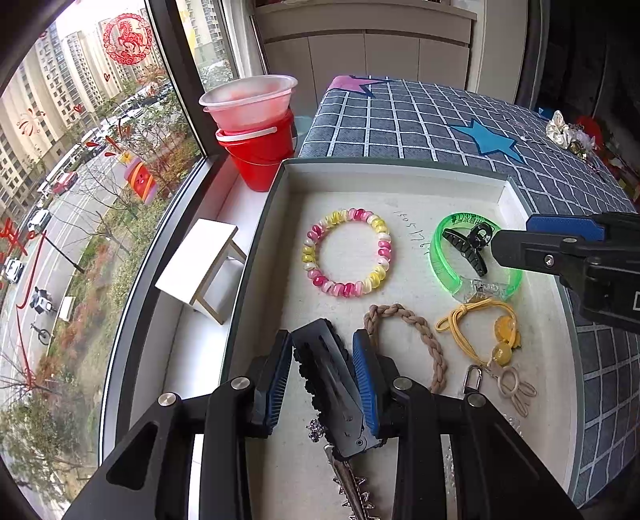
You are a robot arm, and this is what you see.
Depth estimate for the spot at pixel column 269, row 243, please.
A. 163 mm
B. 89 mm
A. 163 mm
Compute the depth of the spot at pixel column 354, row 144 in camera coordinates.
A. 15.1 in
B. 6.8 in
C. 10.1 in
C. 10.1 in
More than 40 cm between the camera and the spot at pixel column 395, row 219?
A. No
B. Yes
A. No
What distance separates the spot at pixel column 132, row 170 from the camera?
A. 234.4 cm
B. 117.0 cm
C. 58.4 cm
C. 58.4 cm
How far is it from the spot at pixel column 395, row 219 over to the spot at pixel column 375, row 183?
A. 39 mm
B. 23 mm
A. 39 mm
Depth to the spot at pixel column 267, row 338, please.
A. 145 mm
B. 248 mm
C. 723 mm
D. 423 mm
A. 145 mm
